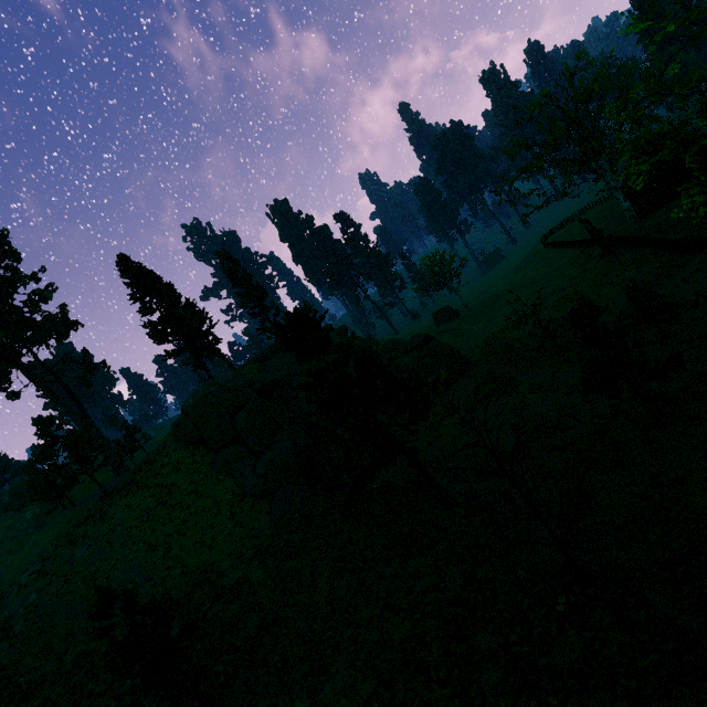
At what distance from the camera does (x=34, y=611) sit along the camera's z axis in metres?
22.9

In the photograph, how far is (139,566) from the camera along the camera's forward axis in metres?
23.0

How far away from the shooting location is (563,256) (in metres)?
47.9

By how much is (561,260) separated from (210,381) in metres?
46.0

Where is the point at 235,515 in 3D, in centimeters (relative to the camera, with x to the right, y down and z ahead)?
(-796, 1094, 2391)

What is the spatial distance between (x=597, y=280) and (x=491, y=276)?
46.0 meters

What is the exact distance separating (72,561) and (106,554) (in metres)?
3.12

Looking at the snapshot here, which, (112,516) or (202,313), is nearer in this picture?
(112,516)

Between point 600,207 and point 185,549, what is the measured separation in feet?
255

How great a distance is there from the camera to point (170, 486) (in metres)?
26.1

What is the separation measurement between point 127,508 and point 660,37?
37281 millimetres

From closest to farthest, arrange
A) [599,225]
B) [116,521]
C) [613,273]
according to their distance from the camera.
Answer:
[116,521] → [613,273] → [599,225]

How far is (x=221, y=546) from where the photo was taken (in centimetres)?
2277

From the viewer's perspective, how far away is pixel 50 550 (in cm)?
2734

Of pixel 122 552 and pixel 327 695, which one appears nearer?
pixel 327 695

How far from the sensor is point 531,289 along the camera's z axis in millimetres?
42719

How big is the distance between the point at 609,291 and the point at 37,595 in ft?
159

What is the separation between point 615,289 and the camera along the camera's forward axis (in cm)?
2934

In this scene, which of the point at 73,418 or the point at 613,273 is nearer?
the point at 613,273

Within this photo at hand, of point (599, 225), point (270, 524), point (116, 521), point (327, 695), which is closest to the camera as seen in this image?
point (327, 695)

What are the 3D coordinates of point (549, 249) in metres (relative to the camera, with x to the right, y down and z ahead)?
(31.55, -16.80, 56.88)

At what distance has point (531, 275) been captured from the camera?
49500 millimetres

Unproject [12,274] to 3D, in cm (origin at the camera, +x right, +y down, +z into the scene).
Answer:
(-3823, -886, 3966)
